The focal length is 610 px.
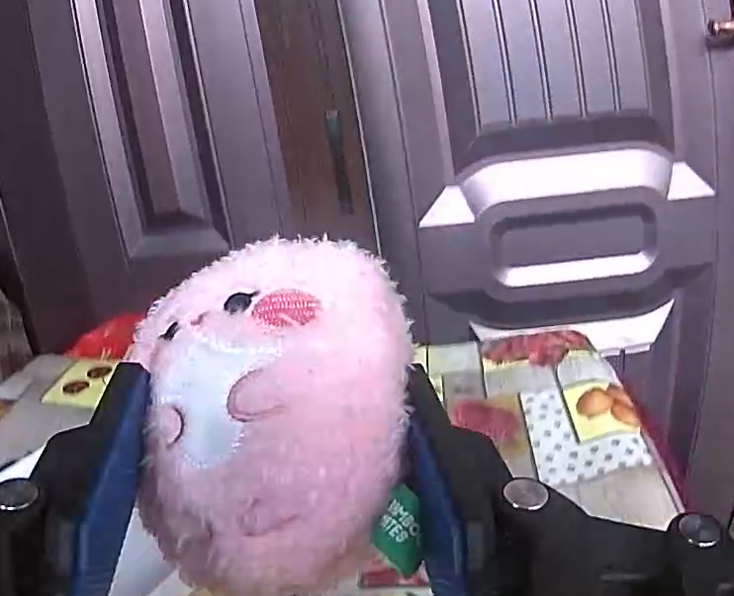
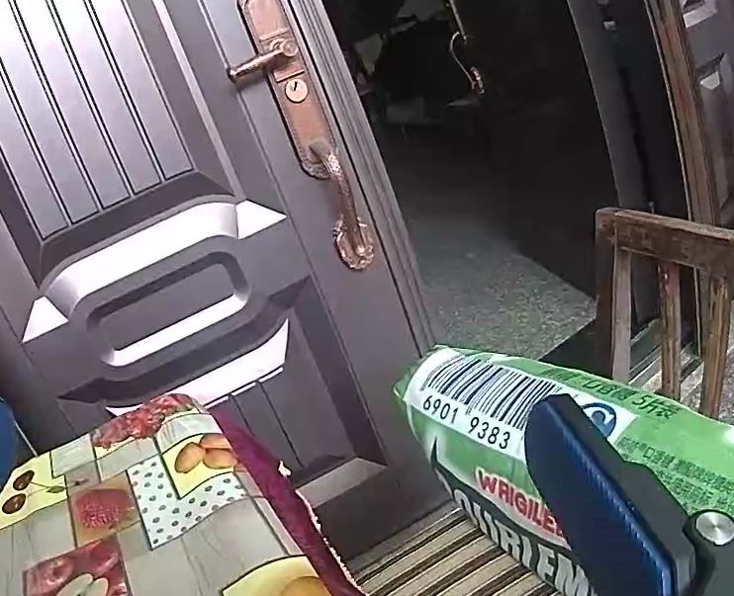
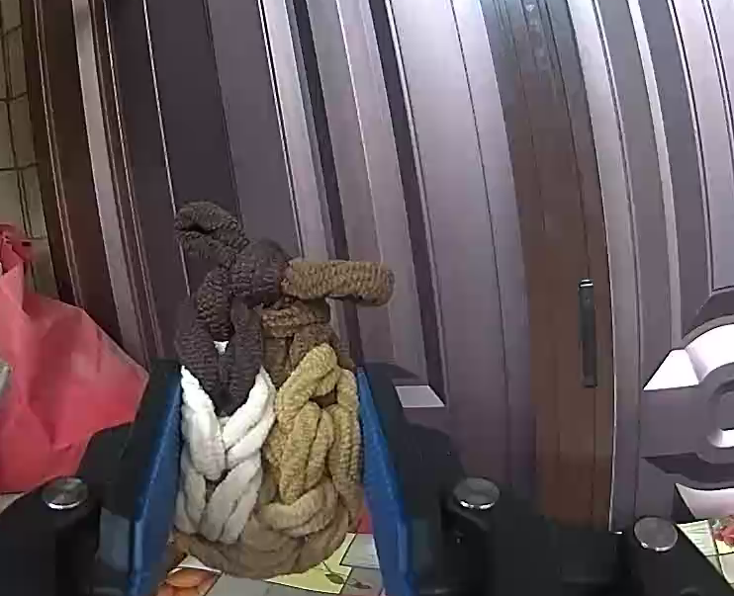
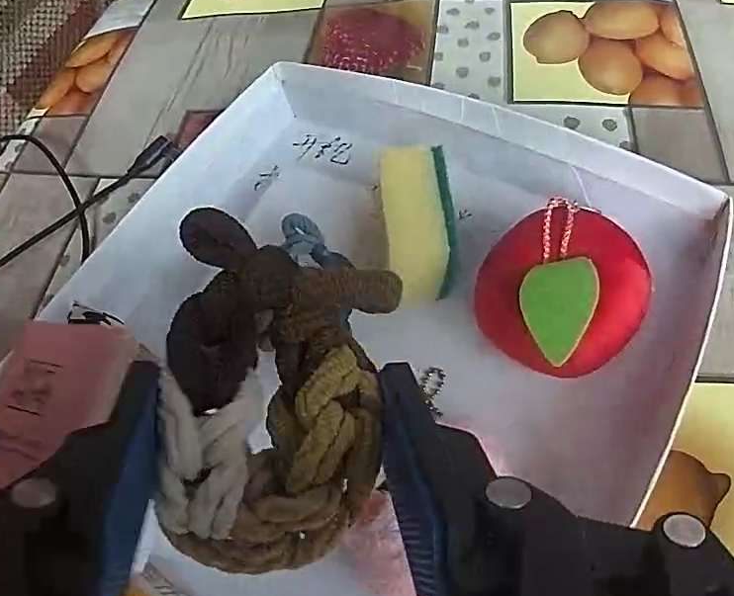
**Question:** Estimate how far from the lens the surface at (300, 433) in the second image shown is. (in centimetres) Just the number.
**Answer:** 121.4

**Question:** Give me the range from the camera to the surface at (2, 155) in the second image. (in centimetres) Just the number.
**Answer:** 84.0

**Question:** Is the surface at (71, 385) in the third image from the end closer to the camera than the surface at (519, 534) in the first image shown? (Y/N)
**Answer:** N

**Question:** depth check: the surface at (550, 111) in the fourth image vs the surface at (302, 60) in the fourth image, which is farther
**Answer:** surface at (302, 60) in the fourth image

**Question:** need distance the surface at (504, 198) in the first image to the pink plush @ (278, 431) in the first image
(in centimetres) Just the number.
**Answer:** 91.5

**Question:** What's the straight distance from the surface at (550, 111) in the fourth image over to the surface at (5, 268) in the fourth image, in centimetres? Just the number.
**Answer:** 34.5

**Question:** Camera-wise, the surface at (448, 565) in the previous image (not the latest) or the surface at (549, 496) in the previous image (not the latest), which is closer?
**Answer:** surface at (448, 565) in the previous image (not the latest)

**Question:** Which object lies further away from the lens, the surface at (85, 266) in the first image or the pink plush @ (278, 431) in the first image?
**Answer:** surface at (85, 266) in the first image

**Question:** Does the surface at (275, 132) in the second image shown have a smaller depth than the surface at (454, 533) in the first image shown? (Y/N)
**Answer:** N

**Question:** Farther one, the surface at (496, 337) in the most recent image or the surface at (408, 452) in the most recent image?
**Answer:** surface at (496, 337) in the most recent image

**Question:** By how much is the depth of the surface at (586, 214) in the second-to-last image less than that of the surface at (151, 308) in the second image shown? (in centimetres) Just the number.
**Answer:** 27.2

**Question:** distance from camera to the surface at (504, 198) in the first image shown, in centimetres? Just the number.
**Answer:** 96.1

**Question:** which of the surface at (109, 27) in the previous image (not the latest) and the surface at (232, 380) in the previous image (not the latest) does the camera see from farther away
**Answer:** surface at (109, 27) in the previous image (not the latest)

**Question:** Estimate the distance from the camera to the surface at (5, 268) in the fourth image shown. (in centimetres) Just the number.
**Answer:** 34.0

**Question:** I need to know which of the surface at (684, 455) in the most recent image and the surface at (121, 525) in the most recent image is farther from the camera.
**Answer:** surface at (684, 455) in the most recent image

